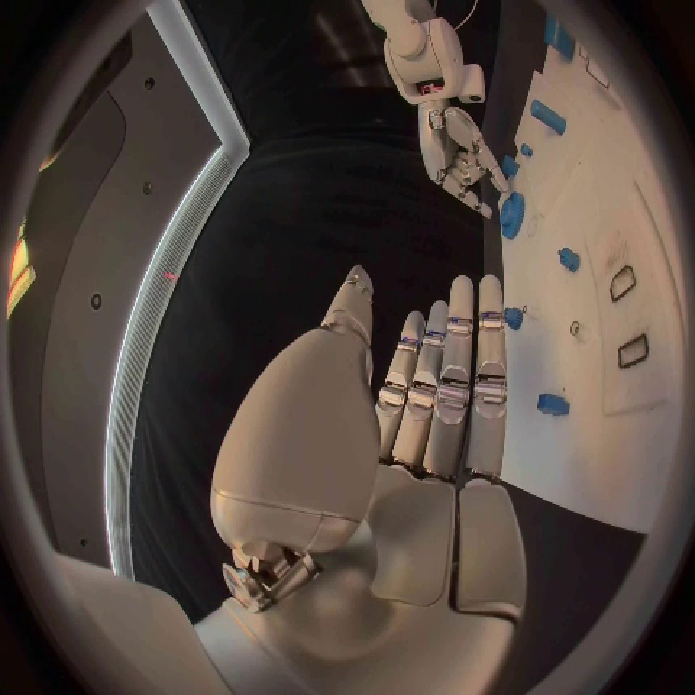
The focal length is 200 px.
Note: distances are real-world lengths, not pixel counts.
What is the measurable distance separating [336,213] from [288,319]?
0.39 m

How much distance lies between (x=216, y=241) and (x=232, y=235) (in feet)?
0.37

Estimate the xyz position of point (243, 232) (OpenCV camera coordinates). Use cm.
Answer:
(-50.5, -43.9, 79.3)

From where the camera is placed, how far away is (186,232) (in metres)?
0.79

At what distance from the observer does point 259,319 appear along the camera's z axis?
66.5cm

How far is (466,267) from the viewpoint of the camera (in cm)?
56.9

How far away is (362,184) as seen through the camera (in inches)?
28.71

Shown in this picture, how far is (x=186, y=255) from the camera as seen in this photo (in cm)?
81.5

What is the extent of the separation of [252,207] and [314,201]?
1.162 feet

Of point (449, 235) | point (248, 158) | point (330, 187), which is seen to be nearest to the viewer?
point (449, 235)

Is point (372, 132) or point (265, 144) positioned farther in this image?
point (265, 144)

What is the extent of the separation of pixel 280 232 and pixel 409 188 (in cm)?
55.1

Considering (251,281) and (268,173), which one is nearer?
(251,281)

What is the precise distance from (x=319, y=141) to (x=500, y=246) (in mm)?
1102

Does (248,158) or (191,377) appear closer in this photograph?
(191,377)

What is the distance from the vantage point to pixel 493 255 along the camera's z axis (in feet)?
0.90

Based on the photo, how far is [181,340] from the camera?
717mm

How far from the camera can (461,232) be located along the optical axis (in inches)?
23.56

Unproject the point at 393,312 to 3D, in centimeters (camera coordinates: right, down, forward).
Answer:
(12.8, -8.8, 58.7)

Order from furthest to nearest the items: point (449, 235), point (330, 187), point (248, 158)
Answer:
point (248, 158) > point (330, 187) > point (449, 235)

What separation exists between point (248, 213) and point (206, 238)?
29.1 cm

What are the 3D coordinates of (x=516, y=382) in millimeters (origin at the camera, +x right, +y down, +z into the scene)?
(193, 32, 181)

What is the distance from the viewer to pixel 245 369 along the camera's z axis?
632mm
